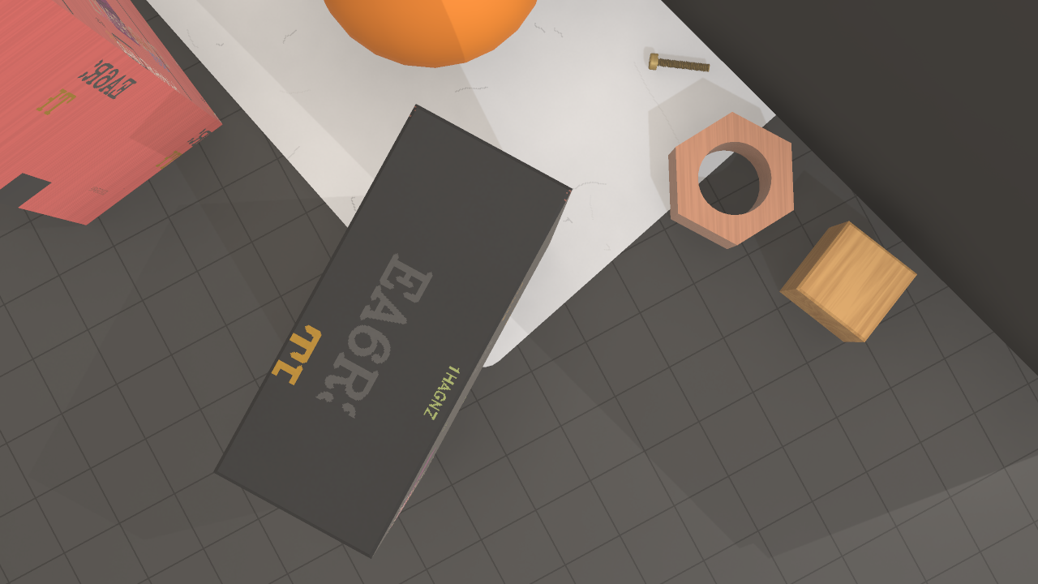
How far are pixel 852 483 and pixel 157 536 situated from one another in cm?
24.0

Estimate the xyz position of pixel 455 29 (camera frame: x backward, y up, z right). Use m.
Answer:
(-0.392, 0.080, -0.019)

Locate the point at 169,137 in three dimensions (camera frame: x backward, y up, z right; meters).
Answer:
(-0.419, 0.051, -0.114)

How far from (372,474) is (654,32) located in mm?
231

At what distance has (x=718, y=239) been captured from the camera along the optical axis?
434 millimetres

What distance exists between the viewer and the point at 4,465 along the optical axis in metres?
0.442

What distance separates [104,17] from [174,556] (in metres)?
0.191

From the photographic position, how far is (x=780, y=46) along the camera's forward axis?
15.29 inches

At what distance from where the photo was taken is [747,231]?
16.72 inches

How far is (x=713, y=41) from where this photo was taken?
0.438 meters

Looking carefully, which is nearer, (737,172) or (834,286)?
(834,286)

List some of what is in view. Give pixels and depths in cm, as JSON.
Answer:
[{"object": "bolt", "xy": [675, 64], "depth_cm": 44.3}, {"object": "box", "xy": [395, 332], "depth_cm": 27.4}]

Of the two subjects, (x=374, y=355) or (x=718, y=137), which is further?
(x=718, y=137)

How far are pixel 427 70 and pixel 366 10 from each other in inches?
2.31

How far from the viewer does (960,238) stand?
39.5 centimetres

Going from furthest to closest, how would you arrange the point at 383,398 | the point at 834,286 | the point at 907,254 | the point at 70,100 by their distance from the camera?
the point at 907,254 → the point at 834,286 → the point at 70,100 → the point at 383,398

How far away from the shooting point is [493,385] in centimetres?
44.4

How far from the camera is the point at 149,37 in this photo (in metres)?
0.419
